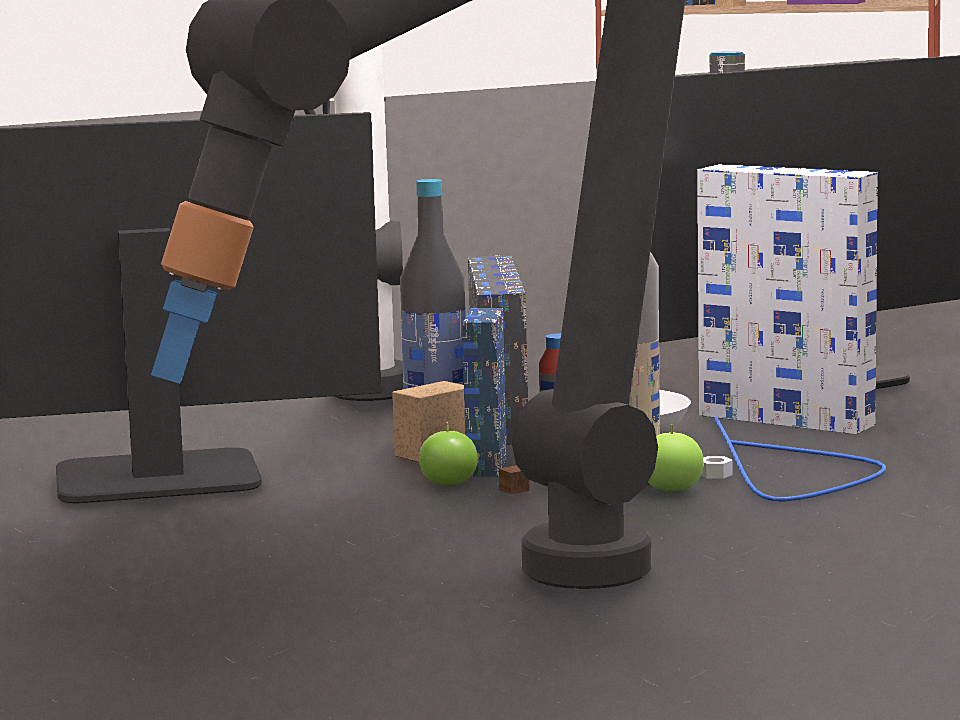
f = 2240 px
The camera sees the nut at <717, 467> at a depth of 2.42 m.
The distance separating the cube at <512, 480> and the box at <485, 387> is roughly 0.12 m.
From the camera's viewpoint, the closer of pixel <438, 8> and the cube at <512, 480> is pixel <438, 8>.
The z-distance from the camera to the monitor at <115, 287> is 2.44 m.
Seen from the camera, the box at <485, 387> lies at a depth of 2.44 m.
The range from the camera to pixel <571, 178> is 5.13 m.
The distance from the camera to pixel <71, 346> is 2.44 m.
